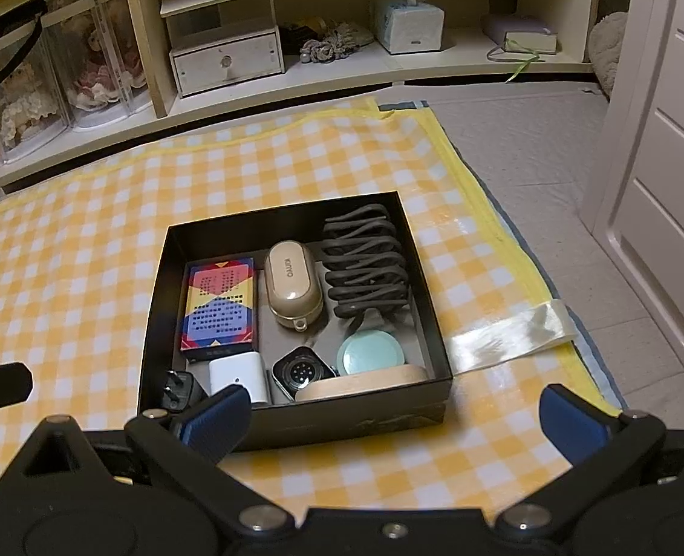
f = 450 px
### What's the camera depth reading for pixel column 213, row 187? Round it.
about 49 cm

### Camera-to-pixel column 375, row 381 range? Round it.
about 28 cm

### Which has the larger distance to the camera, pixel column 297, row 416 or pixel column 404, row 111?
pixel column 404, row 111

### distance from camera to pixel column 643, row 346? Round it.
about 34 cm

